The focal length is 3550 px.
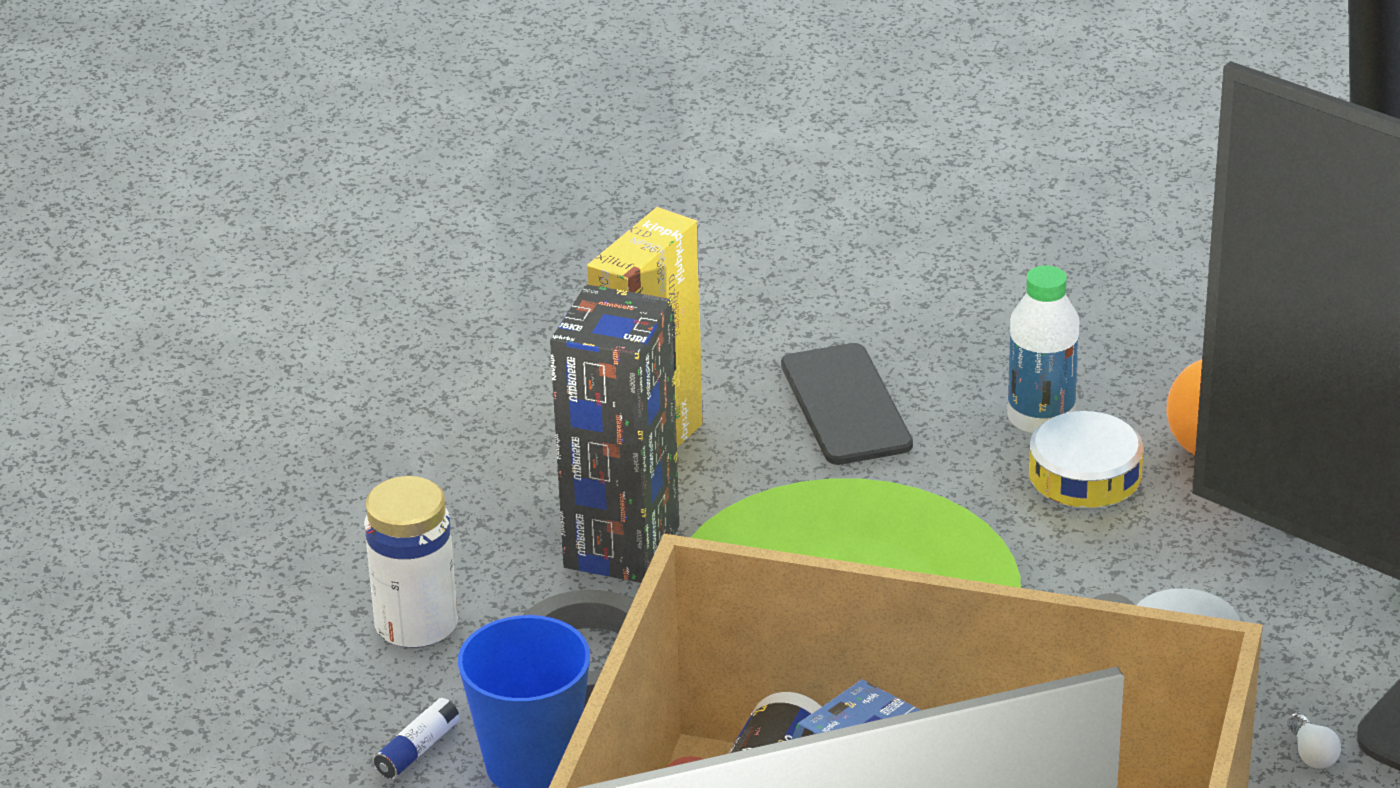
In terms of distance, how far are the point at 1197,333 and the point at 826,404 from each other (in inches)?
12.40

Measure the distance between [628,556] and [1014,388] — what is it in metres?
0.347

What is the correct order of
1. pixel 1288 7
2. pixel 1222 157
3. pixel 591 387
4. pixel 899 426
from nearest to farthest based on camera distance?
pixel 1222 157 → pixel 591 387 → pixel 899 426 → pixel 1288 7

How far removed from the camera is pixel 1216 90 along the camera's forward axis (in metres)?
3.136

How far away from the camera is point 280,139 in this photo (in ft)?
10.192

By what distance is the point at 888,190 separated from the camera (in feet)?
9.898

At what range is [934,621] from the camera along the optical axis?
2.337 metres

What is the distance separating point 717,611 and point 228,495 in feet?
1.602

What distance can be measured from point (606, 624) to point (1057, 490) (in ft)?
1.182

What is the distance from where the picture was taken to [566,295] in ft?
9.516

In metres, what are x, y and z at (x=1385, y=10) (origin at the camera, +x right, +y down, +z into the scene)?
(0.489, -0.274, 2.532)

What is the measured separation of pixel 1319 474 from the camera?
2.435 m

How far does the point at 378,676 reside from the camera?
2.519 m

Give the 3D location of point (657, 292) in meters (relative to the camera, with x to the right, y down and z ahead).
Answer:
(-0.031, -0.075, 2.624)

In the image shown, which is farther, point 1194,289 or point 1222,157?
point 1194,289

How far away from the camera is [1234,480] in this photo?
97.96 inches

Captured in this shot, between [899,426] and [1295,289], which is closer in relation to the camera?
[1295,289]
